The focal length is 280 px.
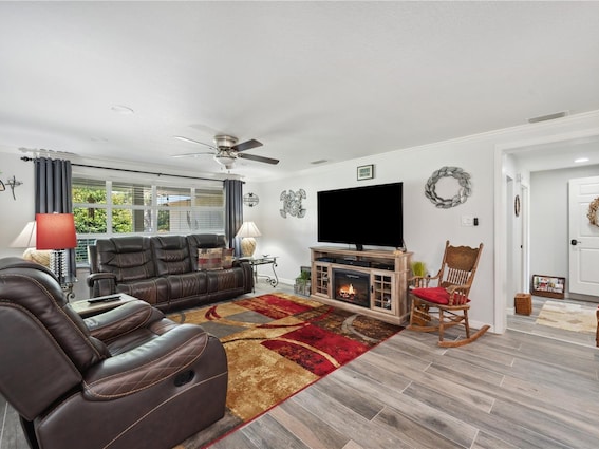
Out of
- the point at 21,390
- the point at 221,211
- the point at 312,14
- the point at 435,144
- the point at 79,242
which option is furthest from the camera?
the point at 221,211

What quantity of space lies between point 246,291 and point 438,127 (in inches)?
145

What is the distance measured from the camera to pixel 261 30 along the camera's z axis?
4.96 ft

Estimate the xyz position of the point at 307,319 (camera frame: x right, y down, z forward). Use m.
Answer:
(0.11, 1.24, 3.61)

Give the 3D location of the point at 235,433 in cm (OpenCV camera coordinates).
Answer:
(-39, 127, 168)

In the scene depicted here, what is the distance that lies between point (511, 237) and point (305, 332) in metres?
3.14

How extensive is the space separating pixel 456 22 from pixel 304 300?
3888 millimetres

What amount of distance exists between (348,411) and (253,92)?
2466mm

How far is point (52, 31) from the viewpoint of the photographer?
4.95ft

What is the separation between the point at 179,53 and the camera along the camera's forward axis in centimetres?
171

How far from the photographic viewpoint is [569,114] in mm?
2639

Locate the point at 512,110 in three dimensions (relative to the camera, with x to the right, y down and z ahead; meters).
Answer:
(1.99, -1.06, 2.56)

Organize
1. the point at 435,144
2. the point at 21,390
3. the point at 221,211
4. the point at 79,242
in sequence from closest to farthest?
the point at 21,390 → the point at 435,144 → the point at 79,242 → the point at 221,211

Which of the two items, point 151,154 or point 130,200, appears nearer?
point 151,154

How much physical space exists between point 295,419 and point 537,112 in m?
3.35

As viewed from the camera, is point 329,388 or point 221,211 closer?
point 329,388

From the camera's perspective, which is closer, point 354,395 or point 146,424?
point 146,424

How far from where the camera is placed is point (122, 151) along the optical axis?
4106mm

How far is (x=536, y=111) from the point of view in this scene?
2571 mm

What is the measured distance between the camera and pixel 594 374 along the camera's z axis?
7.55 ft

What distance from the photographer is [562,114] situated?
263cm

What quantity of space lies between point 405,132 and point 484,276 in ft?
6.42

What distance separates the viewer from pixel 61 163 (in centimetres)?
408
